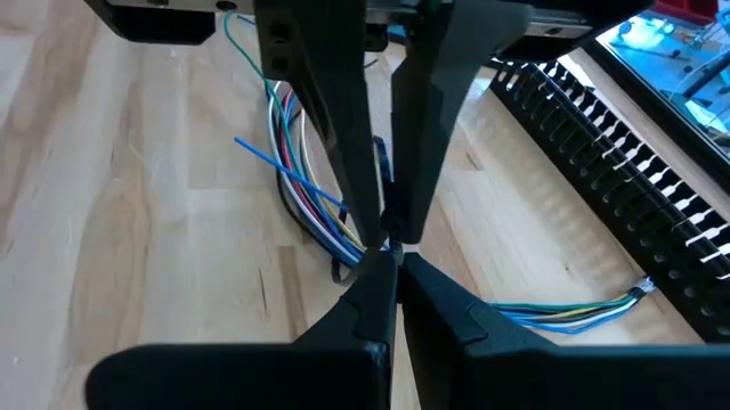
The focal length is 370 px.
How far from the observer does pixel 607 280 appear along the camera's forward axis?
267 mm

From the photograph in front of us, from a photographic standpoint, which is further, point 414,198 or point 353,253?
point 353,253

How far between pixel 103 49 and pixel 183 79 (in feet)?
0.19

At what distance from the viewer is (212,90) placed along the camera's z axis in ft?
0.87

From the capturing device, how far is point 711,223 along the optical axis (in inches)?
10.84

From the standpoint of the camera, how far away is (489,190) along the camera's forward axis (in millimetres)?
288

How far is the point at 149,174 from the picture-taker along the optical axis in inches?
8.21

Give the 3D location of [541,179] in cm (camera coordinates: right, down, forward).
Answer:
(15.2, -2.3, 31.8)

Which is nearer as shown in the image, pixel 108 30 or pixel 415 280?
pixel 415 280

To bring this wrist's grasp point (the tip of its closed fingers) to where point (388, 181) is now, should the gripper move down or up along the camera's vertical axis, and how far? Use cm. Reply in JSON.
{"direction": "up", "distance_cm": 2.7}

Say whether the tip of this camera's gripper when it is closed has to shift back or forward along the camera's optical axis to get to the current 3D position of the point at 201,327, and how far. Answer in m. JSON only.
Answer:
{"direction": "forward", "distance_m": 0.061}

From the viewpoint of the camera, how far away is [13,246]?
166 mm

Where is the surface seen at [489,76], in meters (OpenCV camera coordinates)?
(0.135, -0.141, 0.400)

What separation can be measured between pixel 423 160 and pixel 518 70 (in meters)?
0.30

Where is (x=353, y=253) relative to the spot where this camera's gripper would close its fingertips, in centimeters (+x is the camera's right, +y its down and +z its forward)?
(-1.7, 0.8, 9.8)

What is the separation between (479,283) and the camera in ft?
0.76

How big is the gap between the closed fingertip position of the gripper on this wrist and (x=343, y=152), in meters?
0.04

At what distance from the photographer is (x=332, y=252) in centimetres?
21.0

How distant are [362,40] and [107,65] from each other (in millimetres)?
234

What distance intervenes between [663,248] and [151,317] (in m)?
0.34

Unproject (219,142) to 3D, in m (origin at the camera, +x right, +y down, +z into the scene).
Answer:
(-0.094, -0.041, 0.237)

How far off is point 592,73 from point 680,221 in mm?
322

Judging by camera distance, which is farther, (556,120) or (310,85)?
(556,120)

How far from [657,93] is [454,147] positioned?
36.2 centimetres

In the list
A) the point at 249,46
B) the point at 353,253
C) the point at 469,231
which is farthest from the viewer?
the point at 249,46

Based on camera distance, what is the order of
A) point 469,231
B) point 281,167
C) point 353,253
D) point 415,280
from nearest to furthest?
point 415,280 < point 353,253 < point 281,167 < point 469,231

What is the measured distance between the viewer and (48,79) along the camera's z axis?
227mm
